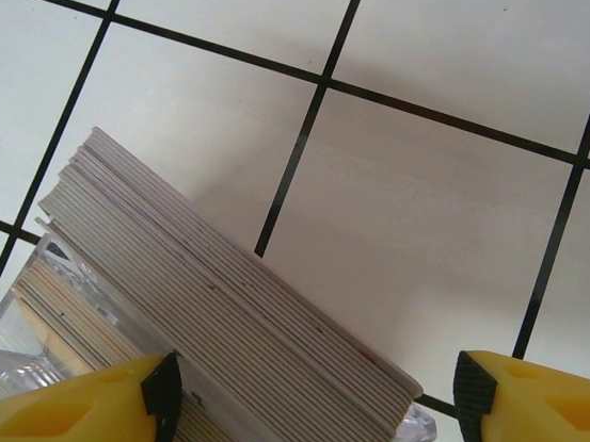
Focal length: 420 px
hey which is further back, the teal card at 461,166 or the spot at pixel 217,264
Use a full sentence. I don't see the teal card anywhere in the frame.
